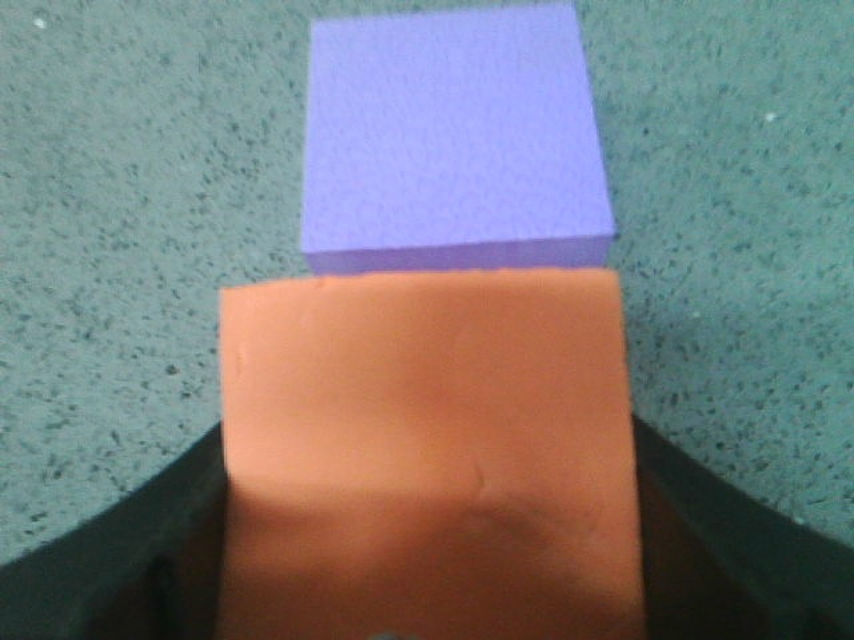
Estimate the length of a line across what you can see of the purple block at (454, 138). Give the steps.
Real size ~ 6.0 cm
Edge pixels: (305, 143), (596, 134)
Size in pixels = sqrt((596 - 305)**2 + (143 - 134)**2) = 291 px
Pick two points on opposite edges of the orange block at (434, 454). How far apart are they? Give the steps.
Real size ~ 5.5 cm
Edge pixels: (226, 454), (633, 454)
Size in pixels = 633 - 226 = 407 px
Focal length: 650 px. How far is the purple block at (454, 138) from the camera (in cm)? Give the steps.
Depth = focal length * real size / size in pixels = 650 * 6.0 / 291 = 13.4 cm
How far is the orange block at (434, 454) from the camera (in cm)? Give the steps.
Depth = focal length * real size / size in pixels = 650 * 5.5 / 407 = 8.8 cm
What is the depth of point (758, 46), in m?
0.216
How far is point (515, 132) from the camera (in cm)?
13.4
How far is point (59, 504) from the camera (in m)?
0.168
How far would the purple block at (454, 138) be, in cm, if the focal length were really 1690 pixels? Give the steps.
Depth = focal length * real size / size in pixels = 1690 * 6.0 / 291 = 34.8 cm
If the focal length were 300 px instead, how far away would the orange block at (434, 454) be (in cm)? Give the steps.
Depth = focal length * real size / size in pixels = 300 * 5.5 / 407 = 4.1 cm
